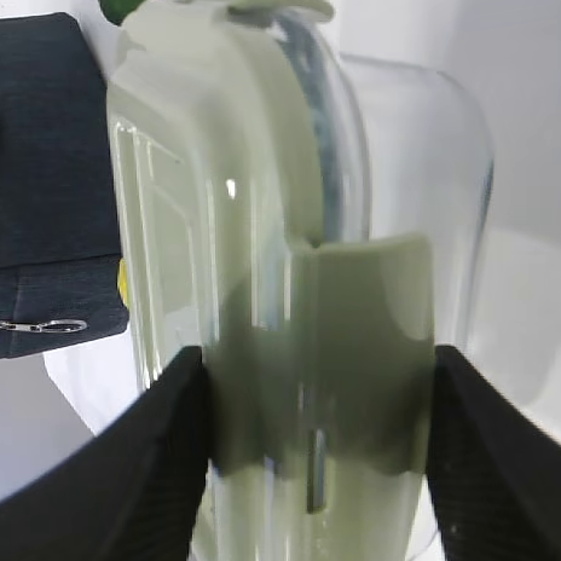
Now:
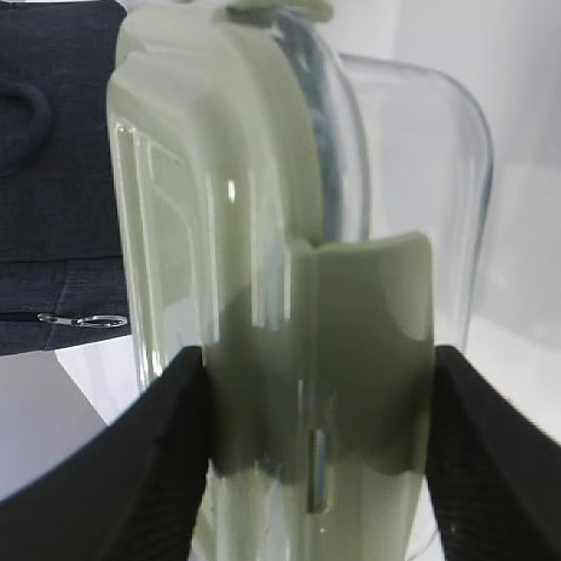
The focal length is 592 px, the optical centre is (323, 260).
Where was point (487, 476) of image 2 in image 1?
on the gripper
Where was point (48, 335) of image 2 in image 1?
[10, 342]
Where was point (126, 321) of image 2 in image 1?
[89, 324]
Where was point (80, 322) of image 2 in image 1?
[39, 328]
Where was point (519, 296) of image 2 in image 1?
hidden
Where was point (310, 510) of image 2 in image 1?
moved
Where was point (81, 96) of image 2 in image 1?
[30, 106]
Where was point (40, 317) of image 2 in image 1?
out of view
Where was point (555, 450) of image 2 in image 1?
on the gripper
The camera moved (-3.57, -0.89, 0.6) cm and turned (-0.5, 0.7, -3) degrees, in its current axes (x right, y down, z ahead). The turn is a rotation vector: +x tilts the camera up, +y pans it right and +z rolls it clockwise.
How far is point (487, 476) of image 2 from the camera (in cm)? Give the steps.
Match in image 1: it moves with the camera, so can't triangulate
Depth: about 7.9 cm
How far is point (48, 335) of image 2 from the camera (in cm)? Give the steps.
Match in image 1: (10, 342)
Lens distortion: small
With the camera's turn undone = (10, 342) rotated by (0.5, -0.7, 3) degrees = (-3, 321)
Parallax in x = -3 - 48 = -51 px
Pixels from centre = -3 - 323 = -326 px
Depth = (focal length * move right - pixels from centre * move ahead) / parallax = (592 * (-3.57) - (-326) * 0.6) / (-51) = (-2113.44 - (-195.6)) / (-51) = -1917.84 / (-51) = 37.6 cm
